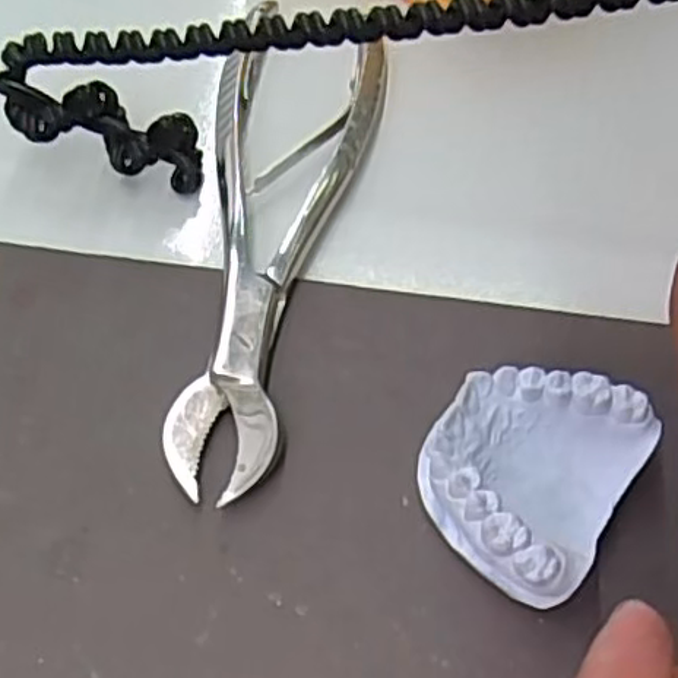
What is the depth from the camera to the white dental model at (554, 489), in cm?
23.2
